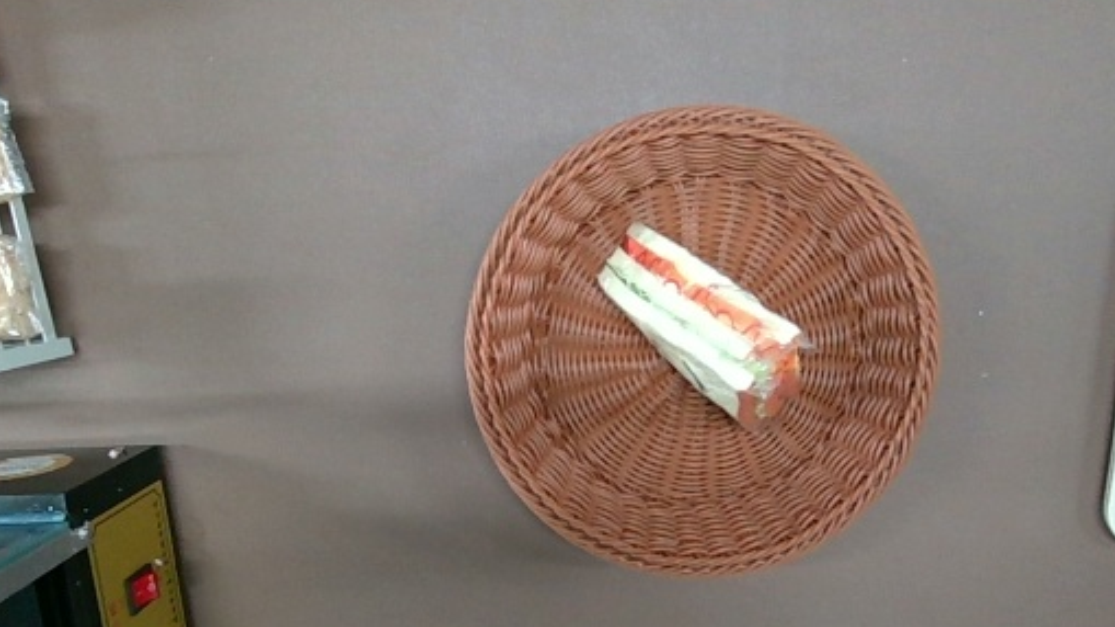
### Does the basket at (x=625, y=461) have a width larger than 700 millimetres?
No

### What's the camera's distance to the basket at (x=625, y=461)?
589 millimetres

